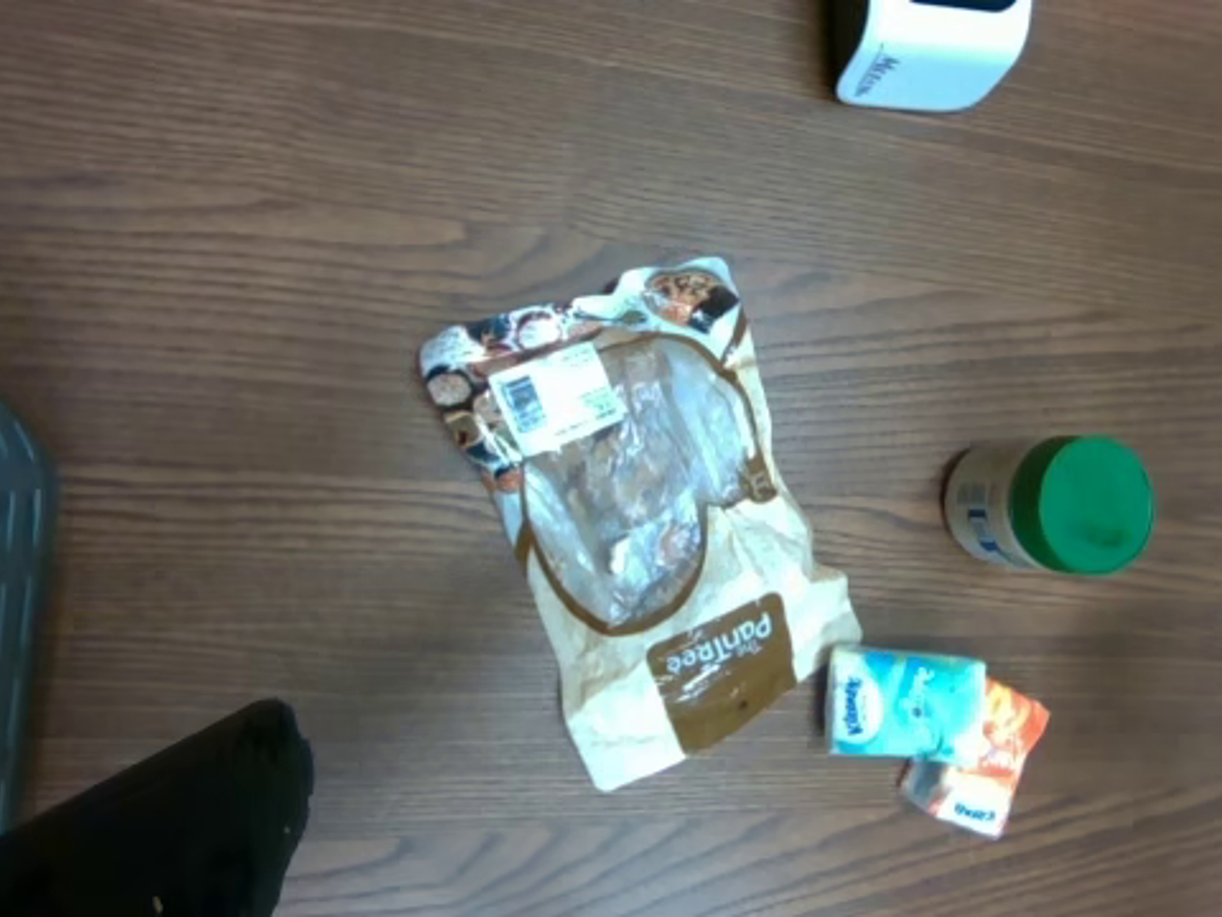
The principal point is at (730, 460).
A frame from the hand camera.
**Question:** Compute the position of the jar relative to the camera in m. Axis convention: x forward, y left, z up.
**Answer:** (0.374, -0.145, -0.017)

